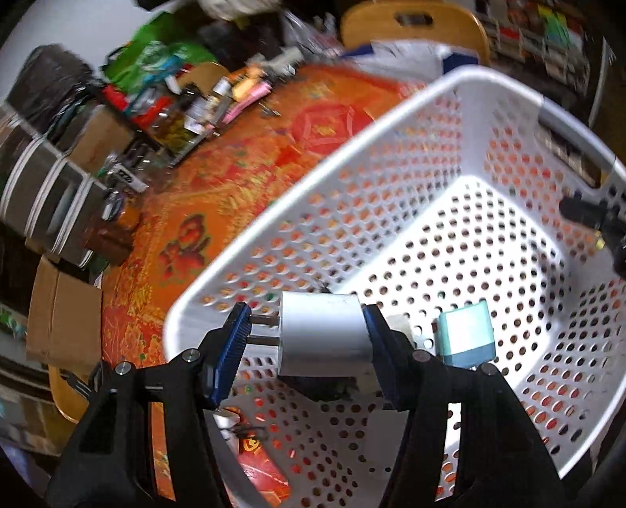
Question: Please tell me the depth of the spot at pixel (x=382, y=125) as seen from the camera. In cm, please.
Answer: 12.7 cm

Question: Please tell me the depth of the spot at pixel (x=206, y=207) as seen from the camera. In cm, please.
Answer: 37.3 cm

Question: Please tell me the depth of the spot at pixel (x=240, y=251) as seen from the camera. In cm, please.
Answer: 13.4 cm

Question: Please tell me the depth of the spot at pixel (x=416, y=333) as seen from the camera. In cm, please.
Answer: 18.2 cm

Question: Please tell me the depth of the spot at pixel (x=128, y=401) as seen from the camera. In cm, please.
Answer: 4.7 cm

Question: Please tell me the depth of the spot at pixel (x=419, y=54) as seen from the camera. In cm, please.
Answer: 41.8 cm

